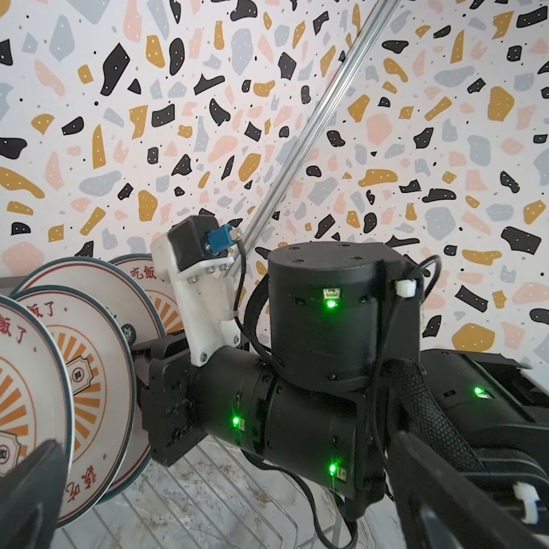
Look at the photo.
Q1. If one sentence says the plate at (72, 314) is not left of centre and another says the plate at (72, 314) is not right of centre, which sentence is wrong, the second or the first?
A1. The first.

Q2. If the camera panned right, would the plate at (72, 314)'s distance from the centre of the view grow?
A2. Yes.

